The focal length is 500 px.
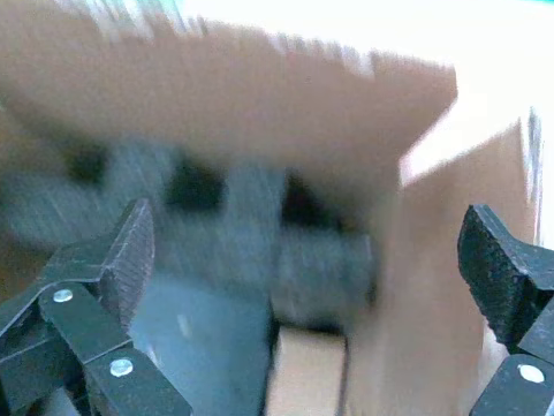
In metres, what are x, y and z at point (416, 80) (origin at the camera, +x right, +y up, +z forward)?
(0.056, 0.051, 0.200)

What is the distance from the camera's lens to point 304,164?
293 mm

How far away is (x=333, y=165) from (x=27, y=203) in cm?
19.1

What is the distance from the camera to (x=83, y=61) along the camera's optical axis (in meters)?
0.231

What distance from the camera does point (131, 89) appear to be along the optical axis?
0.816 ft

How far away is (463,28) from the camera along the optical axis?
43.5cm

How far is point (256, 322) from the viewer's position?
0.387m

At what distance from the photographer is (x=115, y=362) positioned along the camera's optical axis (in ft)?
0.288

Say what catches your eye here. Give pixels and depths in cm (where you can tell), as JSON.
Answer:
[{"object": "carton", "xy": [168, 106], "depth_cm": 26.0}, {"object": "cardboard box", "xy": [304, 377]}]

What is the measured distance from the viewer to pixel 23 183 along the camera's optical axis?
31.7 centimetres

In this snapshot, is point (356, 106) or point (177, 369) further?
point (177, 369)

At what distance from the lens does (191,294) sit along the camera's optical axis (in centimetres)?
39.0

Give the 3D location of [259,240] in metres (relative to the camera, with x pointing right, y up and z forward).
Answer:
(-0.011, -0.020, 0.312)

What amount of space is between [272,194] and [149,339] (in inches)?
6.37

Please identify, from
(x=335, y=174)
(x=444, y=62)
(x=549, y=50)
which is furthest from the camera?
(x=549, y=50)

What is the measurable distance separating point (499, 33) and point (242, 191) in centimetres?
28.7

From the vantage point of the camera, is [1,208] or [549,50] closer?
[1,208]

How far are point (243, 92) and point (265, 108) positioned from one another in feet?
0.050
